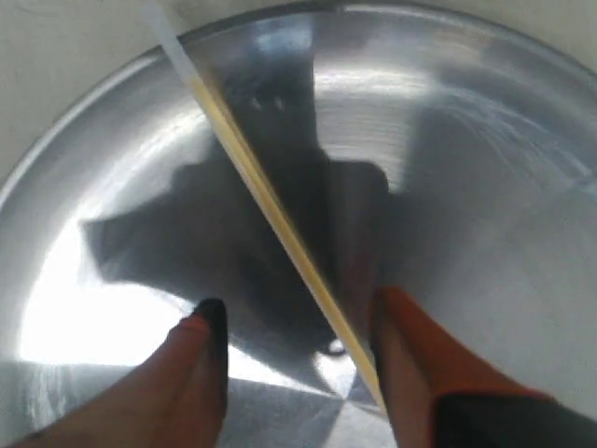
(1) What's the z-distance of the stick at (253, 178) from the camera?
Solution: Measured from the camera, the stick at (253, 178) is 15.2 cm away.
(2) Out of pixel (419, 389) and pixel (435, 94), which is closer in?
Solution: Between pixel (419, 389) and pixel (435, 94), the one closer to the camera is pixel (419, 389).
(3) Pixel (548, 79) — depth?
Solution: From the lens, pixel (548, 79) is about 14.5 cm away.
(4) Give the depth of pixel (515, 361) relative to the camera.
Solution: The range from the camera to pixel (515, 361) is 15.6 cm.
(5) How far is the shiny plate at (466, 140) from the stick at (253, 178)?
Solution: A string stretched from the shiny plate at (466, 140) to the stick at (253, 178) would measure 7.1 cm.
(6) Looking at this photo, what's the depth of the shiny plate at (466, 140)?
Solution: In this image, the depth of the shiny plate at (466, 140) is roughly 15.2 cm.
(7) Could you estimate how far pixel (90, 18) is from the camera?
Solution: Pixel (90, 18) lies at roughly 15.4 cm from the camera.
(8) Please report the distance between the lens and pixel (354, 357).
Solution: Relative to the camera, pixel (354, 357) sits at a depth of 15.6 cm.
